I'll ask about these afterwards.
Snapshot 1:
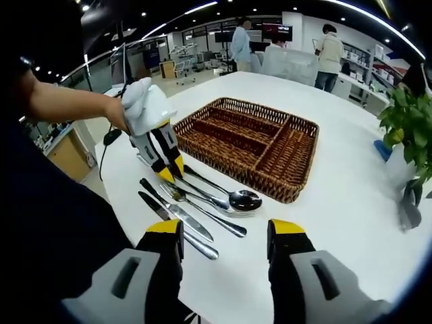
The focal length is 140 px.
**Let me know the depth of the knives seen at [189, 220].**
23.7 cm

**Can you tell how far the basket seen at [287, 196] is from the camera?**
22.8 cm

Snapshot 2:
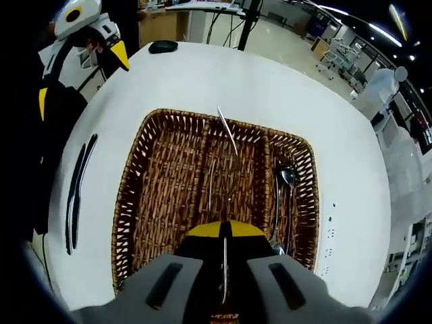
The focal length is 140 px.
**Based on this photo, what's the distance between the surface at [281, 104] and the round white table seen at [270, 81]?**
9.2 cm

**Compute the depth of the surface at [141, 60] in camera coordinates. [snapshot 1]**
420.3 cm

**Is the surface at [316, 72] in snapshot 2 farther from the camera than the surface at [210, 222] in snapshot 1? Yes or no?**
Yes

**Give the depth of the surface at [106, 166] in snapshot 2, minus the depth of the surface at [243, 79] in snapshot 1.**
-67.6 cm

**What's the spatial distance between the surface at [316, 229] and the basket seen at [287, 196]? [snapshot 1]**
9.2 cm

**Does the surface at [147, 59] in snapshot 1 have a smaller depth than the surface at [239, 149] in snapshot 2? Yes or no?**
No

